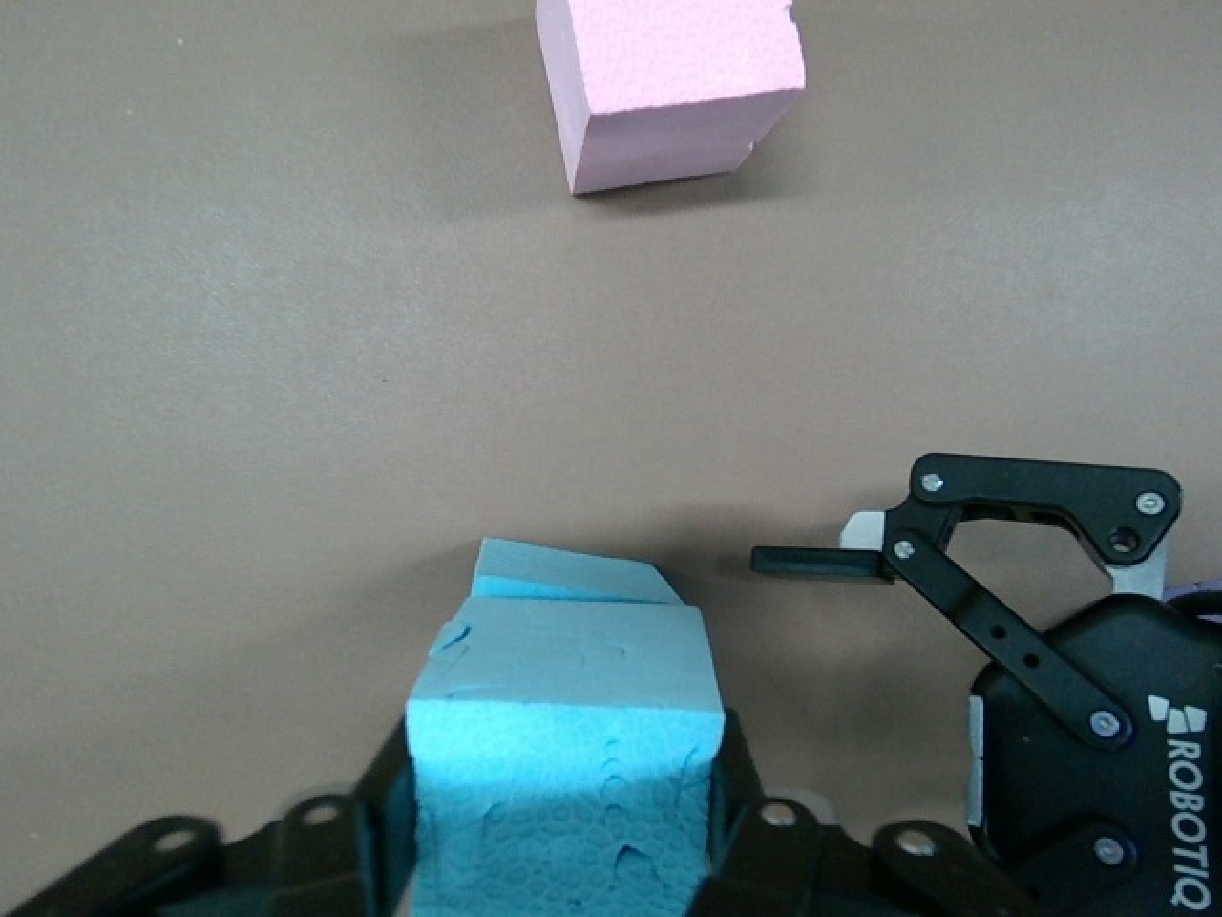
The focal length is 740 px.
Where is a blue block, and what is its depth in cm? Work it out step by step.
Position in the image: (566, 721)
Endpoints: (413, 757), (713, 757)
Span in the image = 713 − 413 = 300 px
Real span ≈ 5.4 cm
Distance from the camera = focal length × real span ÷ span in the image = 740 × 5.4 ÷ 300 = 13.3 cm
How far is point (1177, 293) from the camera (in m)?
0.28
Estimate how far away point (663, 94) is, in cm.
18.5
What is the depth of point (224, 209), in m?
0.23
